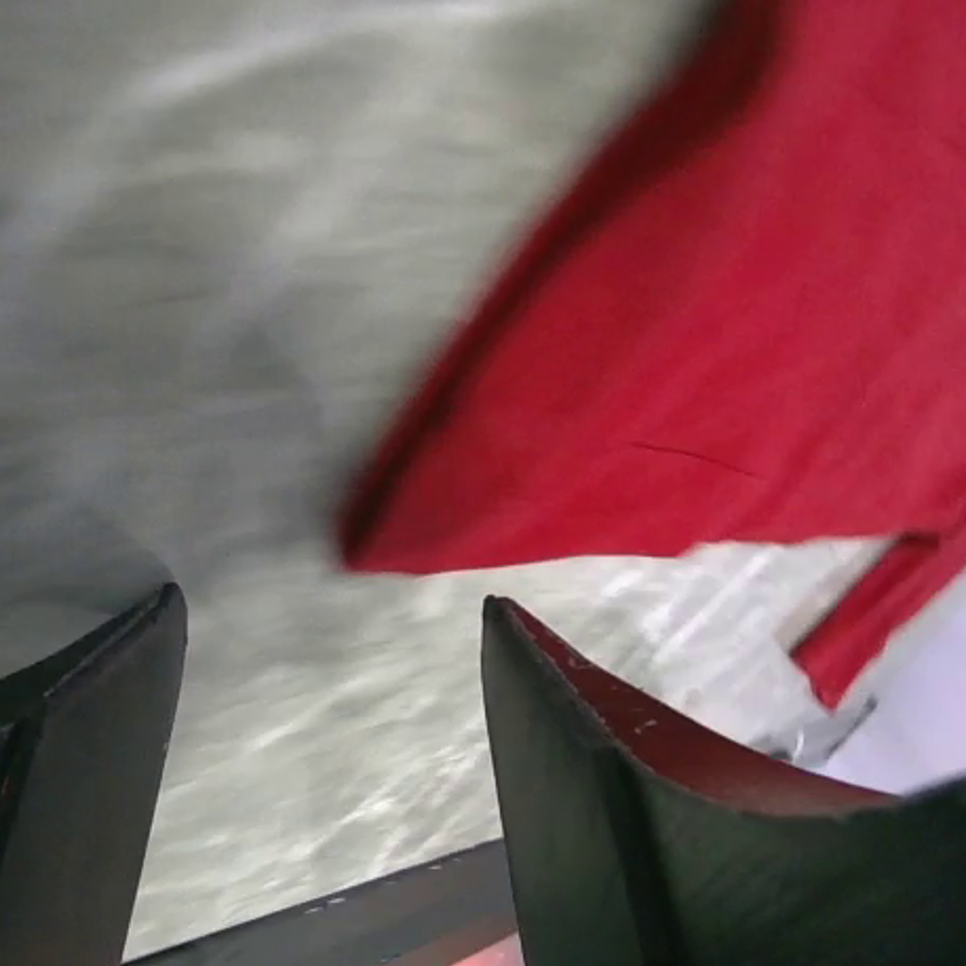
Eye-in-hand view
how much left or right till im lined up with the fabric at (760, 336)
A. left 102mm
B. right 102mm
B. right 102mm
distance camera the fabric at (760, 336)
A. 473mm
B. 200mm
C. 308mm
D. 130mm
B. 200mm
